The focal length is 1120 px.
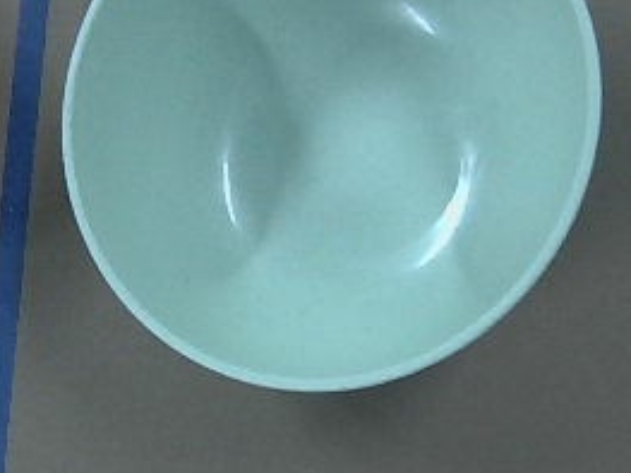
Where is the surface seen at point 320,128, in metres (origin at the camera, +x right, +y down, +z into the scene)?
(0.002, -0.031, 0.330)

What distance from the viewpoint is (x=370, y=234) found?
321 millimetres

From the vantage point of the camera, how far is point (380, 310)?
30.5 centimetres

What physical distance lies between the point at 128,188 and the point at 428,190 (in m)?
0.083

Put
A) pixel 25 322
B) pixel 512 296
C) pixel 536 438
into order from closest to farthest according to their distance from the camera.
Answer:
pixel 512 296 → pixel 536 438 → pixel 25 322

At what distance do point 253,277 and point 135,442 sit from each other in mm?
65

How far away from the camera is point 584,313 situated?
305 millimetres

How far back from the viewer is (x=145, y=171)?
30.9cm

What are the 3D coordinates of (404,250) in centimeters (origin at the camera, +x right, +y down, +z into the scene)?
(2.5, 0.4, 31.8)

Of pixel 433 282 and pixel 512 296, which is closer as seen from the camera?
pixel 512 296

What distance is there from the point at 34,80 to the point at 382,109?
11.5 cm

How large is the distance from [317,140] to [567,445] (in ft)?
0.370

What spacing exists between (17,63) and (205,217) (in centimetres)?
9.2

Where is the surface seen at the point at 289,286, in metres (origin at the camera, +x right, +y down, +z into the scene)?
(-0.007, 0.014, 0.317)

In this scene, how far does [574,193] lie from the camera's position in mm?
255

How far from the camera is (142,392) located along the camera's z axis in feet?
1.111

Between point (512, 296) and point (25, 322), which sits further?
point (25, 322)

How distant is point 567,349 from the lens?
30.5 centimetres

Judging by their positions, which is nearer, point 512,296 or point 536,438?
point 512,296

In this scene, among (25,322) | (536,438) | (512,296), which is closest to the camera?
(512,296)

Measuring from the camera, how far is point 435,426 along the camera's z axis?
312 mm

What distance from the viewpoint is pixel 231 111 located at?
0.330 m

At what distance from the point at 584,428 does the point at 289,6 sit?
0.144 meters
